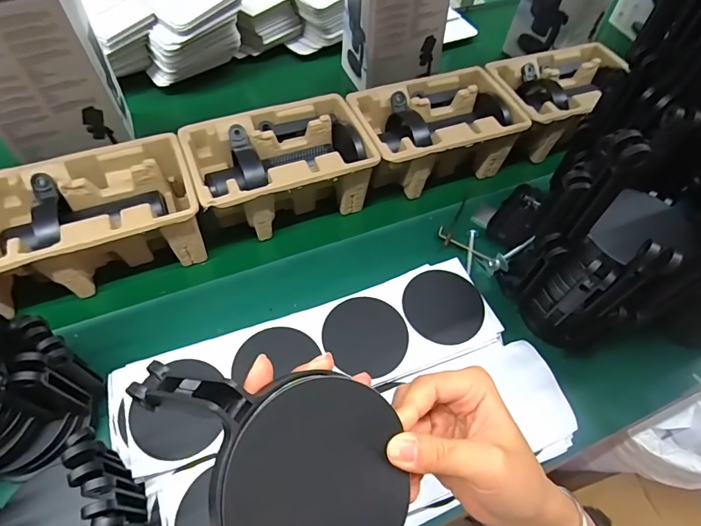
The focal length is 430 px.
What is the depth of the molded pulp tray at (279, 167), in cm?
58.5
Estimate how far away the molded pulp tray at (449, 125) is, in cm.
63.7
